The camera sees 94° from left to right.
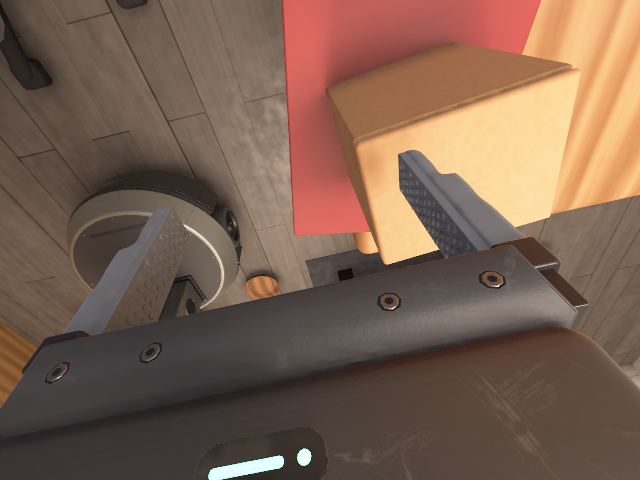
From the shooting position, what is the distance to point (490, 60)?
198mm

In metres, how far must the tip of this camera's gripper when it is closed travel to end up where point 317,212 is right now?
0.211

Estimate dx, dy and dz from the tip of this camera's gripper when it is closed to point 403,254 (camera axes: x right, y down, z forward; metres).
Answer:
(0.076, 0.032, 0.066)

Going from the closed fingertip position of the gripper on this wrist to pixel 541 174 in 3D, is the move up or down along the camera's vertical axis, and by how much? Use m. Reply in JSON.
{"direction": "up", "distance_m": 0.019}

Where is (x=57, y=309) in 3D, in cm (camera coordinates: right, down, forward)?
(-125.3, 33.2, 143.4)

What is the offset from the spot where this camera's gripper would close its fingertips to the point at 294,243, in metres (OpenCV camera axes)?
(-0.098, 0.037, 1.186)

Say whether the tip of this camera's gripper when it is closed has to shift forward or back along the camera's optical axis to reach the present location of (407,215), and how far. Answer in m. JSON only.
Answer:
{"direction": "forward", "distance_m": 0.045}

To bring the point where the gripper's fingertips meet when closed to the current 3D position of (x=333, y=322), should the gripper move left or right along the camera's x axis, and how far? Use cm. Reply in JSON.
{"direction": "right", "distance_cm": 1.8}

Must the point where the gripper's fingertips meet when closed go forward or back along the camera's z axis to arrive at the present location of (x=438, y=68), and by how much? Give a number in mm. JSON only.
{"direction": "forward", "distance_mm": 68}

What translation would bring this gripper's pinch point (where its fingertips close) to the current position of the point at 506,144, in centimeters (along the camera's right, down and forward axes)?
(12.2, -3.3, 2.2)

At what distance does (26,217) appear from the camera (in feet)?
3.714

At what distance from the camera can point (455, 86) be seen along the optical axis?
0.596 ft

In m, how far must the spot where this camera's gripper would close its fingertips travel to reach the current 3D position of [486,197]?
0.130

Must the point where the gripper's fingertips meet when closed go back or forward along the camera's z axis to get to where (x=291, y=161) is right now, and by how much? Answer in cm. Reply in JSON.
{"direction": "forward", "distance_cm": 16.9}

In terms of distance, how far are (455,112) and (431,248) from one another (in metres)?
0.093

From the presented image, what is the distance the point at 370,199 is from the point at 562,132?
114 millimetres

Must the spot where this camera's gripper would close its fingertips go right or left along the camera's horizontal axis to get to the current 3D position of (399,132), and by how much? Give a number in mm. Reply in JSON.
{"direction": "right", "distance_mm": 59}

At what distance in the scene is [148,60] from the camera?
2.864ft

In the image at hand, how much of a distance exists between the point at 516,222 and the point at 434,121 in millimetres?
103

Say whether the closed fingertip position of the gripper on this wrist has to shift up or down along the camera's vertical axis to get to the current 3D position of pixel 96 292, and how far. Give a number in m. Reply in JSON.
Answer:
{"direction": "down", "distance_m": 0.039}
